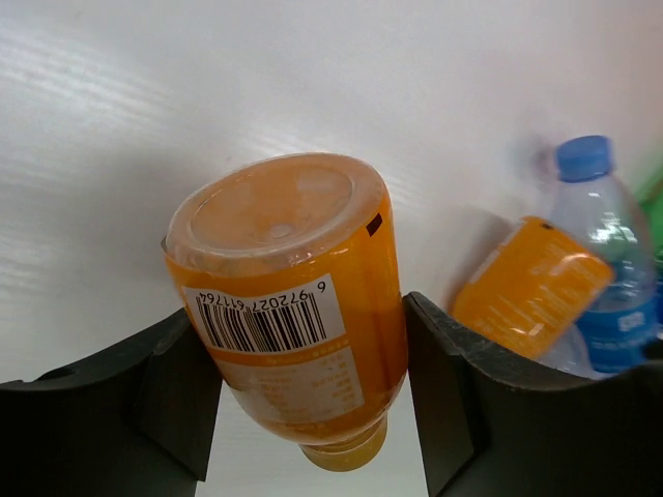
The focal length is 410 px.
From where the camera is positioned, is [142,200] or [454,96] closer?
[142,200]

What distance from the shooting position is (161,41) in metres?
0.17

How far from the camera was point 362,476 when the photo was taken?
0.28 meters

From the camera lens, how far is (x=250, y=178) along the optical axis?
12.2 cm

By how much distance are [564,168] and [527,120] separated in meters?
0.04

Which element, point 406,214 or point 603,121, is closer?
point 406,214

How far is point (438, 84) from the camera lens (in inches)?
9.17

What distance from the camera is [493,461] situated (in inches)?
2.62

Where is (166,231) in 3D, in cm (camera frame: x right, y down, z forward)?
(-7.7, -1.0, 18.4)

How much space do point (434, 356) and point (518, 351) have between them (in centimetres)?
15.7

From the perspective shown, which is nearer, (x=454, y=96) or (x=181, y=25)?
(x=181, y=25)

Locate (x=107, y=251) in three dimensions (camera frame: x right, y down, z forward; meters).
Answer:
(-0.099, -0.001, 0.175)

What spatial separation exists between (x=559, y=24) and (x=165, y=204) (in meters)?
0.27

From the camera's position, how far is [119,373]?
75 millimetres

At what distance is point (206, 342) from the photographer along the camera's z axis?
0.345ft

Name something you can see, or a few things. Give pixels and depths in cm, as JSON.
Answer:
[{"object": "orange bottle", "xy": [294, 249], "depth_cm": 8.8}]

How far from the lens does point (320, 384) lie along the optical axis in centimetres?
10.3

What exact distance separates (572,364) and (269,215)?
0.792 feet
